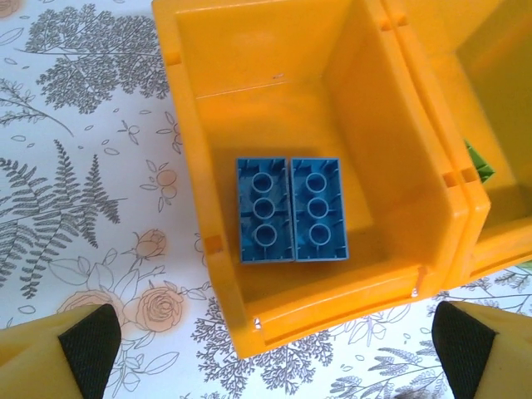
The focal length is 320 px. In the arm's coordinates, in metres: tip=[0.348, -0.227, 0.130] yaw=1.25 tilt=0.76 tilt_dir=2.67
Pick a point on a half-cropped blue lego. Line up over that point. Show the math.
Half-cropped blue lego: at (317, 180)
Spot straight below the gripper: (255, 310)
Offset right in the image ≈ 0.040 m
Offset up in the image ≈ 0.076 m
Image right, in the arm's axes = (cos(yaw), sin(yaw)) = (cos(1.25), sin(1.25)) = (0.315, 0.949)
Image up, in the arm's axes = (-sin(yaw), cos(yaw)) = (-0.949, 0.315)
Move = offset right × image right + offset up × image up = 0.040 × (0.315, 0.949) + 0.076 × (-0.949, 0.315) = (-0.060, 0.062) m
Goal = tip + move = (0.348, -0.227) + (-0.060, 0.062) = (0.288, -0.165) m
Distance to move = √((-0.060)² + 0.062²) = 0.086 m
Already lined up (within 0.02 m)? 0.086 ≥ 0.02, so no
